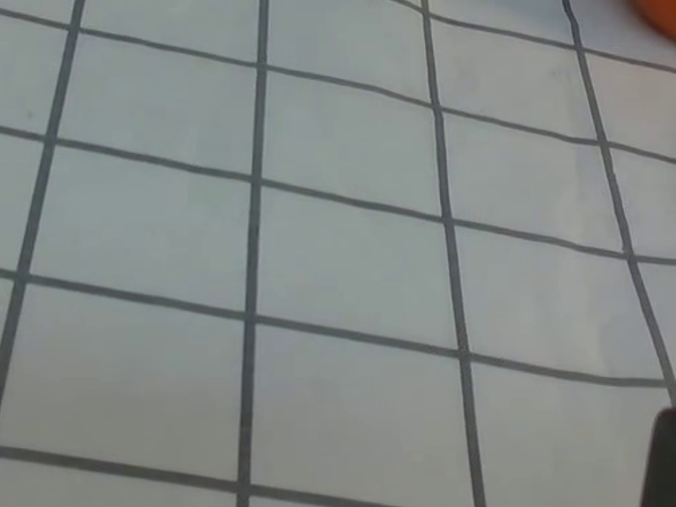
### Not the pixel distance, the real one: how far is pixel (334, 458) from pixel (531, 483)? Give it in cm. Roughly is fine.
Close to 4 cm.

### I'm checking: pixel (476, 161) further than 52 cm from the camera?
no

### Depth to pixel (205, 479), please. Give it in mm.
It's 222 mm away.

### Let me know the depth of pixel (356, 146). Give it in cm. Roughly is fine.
Roughly 29 cm.

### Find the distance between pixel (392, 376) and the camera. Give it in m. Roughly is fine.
About 0.25 m from the camera.

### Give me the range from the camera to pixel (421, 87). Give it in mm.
About 317 mm.

